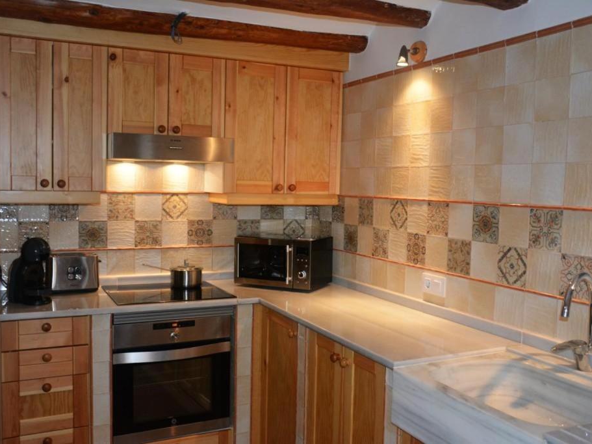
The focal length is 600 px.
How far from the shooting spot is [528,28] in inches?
92.1

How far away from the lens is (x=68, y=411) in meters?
2.77

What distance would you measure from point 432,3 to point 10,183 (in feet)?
7.18

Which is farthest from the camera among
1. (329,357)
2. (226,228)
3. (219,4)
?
(226,228)

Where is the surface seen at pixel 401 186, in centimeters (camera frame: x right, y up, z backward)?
(54, 18, -308)

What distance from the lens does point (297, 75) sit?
3.46 meters

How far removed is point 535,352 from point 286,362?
45.0 inches

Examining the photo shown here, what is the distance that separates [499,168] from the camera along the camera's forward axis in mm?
2477

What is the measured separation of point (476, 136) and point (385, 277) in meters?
0.95

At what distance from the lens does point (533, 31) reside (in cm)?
232

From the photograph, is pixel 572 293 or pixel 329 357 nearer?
pixel 572 293

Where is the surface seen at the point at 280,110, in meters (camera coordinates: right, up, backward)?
(-0.09, 0.64, -3.44)

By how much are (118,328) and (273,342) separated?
75 centimetres

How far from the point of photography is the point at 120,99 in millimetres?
3067

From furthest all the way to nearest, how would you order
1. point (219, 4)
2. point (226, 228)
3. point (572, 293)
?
point (226, 228)
point (219, 4)
point (572, 293)

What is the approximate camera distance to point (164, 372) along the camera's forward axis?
9.66ft

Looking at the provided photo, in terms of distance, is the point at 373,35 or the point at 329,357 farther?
the point at 373,35

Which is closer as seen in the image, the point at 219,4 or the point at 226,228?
the point at 219,4

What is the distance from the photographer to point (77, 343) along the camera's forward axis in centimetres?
277

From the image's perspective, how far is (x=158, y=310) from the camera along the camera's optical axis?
2922 millimetres

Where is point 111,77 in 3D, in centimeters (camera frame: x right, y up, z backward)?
(-94, 74, -304)

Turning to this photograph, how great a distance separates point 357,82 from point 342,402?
185 centimetres

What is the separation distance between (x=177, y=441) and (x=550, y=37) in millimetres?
2474
